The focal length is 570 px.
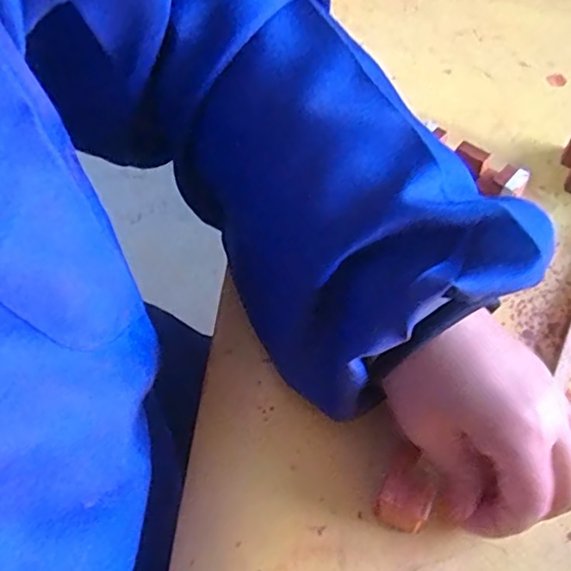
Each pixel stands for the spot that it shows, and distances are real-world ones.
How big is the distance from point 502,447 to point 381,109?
0.146 metres

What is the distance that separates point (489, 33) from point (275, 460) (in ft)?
1.336

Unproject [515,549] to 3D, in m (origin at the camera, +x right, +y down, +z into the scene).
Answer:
(0.104, 0.119, 0.242)

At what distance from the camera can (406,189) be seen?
221mm

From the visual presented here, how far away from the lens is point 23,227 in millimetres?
183

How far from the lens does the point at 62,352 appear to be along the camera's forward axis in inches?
7.87

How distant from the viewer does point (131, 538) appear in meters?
0.249

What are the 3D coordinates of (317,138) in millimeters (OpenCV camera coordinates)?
(14, -62, 246)

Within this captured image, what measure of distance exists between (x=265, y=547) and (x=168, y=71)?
225 mm

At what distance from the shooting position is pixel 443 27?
0.495m

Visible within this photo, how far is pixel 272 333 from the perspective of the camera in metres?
0.283

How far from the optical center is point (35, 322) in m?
0.190

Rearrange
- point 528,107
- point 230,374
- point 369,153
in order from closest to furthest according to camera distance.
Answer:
point 369,153 < point 230,374 < point 528,107

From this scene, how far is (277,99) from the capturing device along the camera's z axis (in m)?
0.257

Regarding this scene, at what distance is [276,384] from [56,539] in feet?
0.415

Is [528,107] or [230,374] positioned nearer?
[230,374]

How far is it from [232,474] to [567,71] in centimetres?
41.5

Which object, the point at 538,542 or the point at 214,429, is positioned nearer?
the point at 538,542

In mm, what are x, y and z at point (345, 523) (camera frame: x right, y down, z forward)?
(28, 109, 252)

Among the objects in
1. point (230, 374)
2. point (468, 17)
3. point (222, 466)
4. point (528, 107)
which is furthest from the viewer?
point (468, 17)

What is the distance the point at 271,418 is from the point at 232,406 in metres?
0.023

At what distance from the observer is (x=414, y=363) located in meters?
0.229

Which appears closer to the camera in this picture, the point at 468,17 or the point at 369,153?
the point at 369,153
